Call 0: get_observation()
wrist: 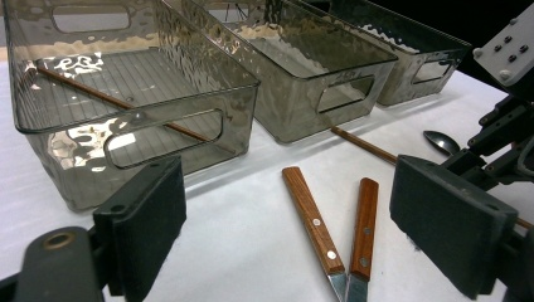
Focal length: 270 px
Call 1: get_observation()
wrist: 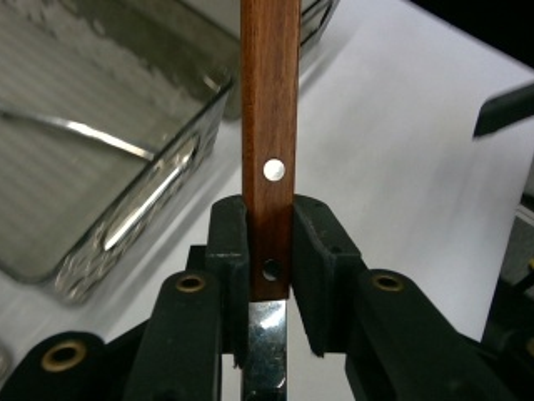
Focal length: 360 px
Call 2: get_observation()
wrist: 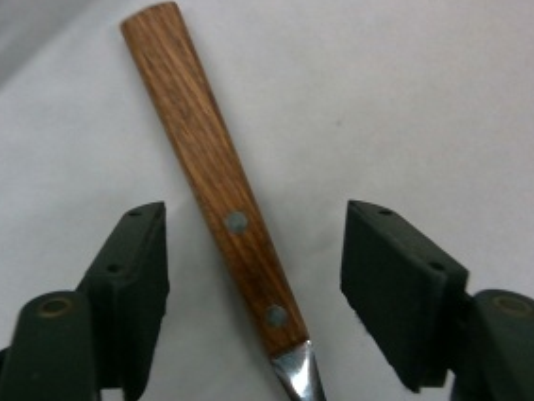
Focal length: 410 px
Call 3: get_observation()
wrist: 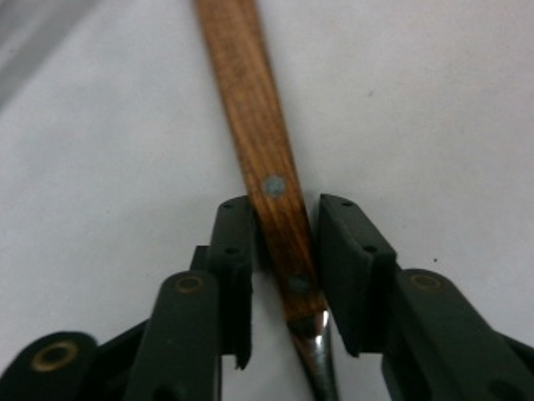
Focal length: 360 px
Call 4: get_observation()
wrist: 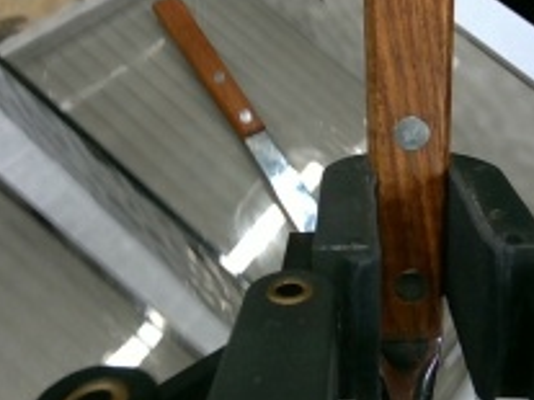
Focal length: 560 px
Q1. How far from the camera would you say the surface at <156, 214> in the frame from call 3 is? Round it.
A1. 11 centimetres

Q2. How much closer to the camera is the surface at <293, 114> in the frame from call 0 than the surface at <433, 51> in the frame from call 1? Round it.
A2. 14 centimetres

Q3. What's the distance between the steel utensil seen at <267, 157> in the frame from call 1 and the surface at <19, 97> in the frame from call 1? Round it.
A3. 25 centimetres

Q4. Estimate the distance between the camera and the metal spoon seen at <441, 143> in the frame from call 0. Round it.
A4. 32 centimetres

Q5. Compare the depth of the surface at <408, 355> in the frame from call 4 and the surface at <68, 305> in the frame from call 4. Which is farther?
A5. The surface at <68, 305> in the frame from call 4

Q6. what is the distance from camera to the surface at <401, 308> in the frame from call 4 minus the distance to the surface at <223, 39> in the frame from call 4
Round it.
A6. -23 centimetres

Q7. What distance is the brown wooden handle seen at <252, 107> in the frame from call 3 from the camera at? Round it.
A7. 9 centimetres

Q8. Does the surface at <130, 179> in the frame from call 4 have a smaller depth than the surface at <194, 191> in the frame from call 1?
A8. Yep

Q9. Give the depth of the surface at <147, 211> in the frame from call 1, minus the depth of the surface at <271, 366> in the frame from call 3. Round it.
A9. 10 centimetres

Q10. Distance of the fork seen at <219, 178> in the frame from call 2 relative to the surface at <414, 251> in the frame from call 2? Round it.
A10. 5 centimetres

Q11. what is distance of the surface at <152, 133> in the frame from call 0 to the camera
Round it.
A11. 27 centimetres

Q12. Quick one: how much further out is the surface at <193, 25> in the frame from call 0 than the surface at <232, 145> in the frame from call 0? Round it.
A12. 4 centimetres

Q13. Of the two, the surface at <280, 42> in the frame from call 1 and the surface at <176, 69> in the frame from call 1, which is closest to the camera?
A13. The surface at <280, 42> in the frame from call 1

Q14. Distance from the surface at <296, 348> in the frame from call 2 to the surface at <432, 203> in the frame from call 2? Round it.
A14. 6 centimetres

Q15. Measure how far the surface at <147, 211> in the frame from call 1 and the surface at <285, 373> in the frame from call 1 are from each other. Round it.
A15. 15 centimetres

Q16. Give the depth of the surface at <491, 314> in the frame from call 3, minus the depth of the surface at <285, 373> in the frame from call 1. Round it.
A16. 2 centimetres

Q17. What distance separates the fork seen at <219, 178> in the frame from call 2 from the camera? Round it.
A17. 11 centimetres

